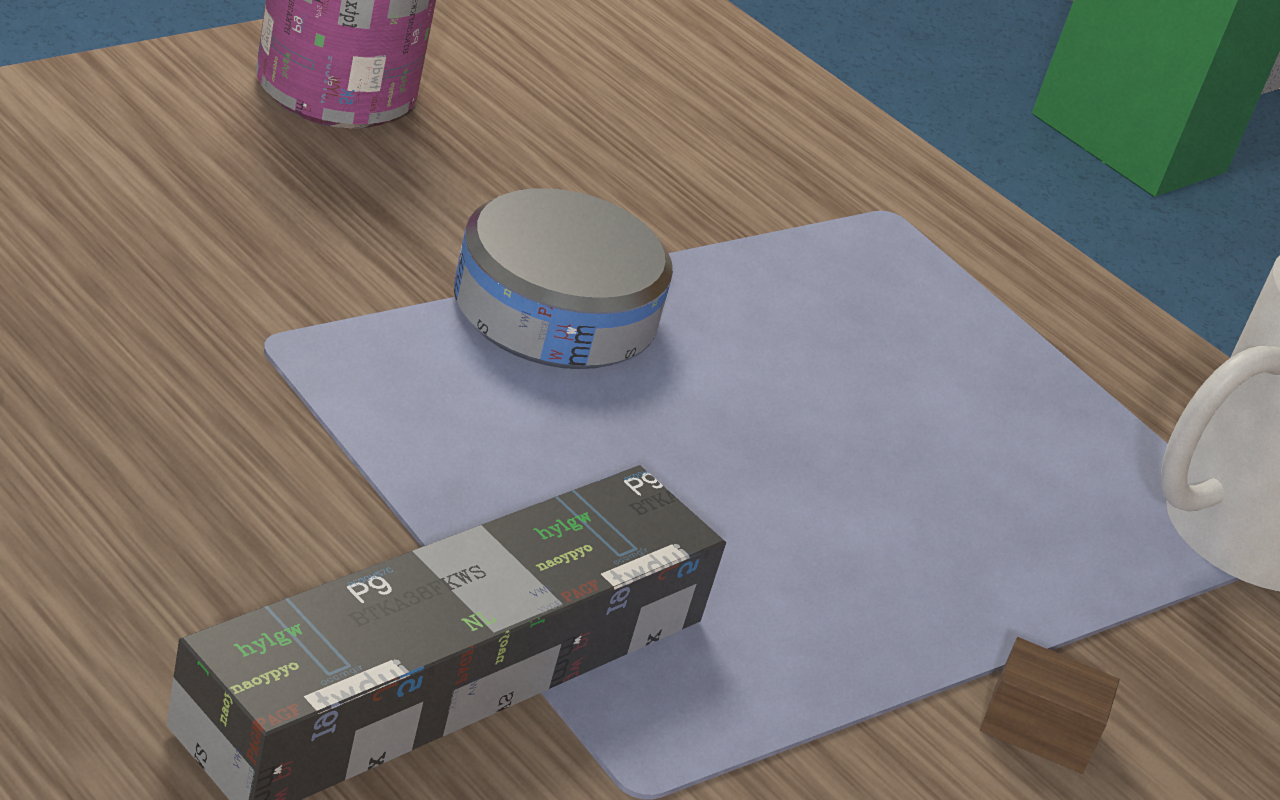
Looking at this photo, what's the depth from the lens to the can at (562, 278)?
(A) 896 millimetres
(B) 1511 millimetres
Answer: (A) 896 millimetres
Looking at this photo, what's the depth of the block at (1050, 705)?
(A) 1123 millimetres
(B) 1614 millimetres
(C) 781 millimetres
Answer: (C) 781 millimetres
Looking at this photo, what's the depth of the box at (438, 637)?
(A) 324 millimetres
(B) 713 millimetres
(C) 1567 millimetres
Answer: (B) 713 millimetres
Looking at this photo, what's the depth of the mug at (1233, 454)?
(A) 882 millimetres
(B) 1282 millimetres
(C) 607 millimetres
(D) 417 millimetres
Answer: (A) 882 millimetres
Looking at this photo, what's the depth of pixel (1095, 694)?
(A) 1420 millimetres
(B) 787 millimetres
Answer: (B) 787 millimetres
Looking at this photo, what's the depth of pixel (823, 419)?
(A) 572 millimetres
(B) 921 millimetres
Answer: (B) 921 millimetres
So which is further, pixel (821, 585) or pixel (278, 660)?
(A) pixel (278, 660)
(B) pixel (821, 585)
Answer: (B) pixel (821, 585)
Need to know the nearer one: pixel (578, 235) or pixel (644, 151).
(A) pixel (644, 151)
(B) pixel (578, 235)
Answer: (B) pixel (578, 235)
